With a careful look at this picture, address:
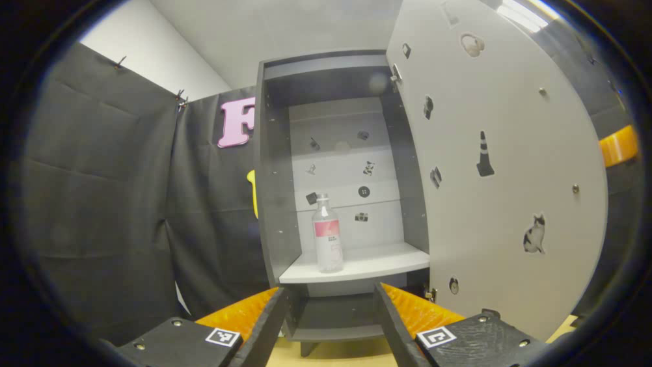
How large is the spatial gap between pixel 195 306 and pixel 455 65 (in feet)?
4.904

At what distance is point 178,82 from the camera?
145.6cm

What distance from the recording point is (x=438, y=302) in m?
0.328

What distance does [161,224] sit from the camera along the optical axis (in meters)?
0.817

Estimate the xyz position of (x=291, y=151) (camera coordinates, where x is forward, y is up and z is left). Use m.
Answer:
(0.769, 0.138, 0.132)

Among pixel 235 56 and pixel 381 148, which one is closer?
pixel 381 148

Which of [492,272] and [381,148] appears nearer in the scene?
[492,272]

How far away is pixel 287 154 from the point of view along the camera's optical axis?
722 millimetres

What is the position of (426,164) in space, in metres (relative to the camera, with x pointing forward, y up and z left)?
(0.390, 0.045, -0.206)

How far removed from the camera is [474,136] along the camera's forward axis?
0.726 ft

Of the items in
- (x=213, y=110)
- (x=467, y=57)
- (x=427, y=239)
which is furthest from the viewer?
(x=213, y=110)

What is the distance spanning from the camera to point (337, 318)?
50.8cm

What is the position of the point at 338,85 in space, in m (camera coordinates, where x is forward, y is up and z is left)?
(0.635, 0.378, -0.040)

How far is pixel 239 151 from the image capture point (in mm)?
1005

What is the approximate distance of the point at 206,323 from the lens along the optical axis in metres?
0.079

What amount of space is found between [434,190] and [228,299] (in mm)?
1119

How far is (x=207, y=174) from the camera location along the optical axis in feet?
3.171

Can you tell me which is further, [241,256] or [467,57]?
[241,256]

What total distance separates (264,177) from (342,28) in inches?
90.92

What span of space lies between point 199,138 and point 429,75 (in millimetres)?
1173

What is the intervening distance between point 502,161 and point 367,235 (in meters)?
0.579

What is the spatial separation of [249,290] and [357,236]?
2.142 feet

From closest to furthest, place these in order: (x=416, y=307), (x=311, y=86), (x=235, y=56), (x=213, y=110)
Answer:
1. (x=416, y=307)
2. (x=311, y=86)
3. (x=213, y=110)
4. (x=235, y=56)
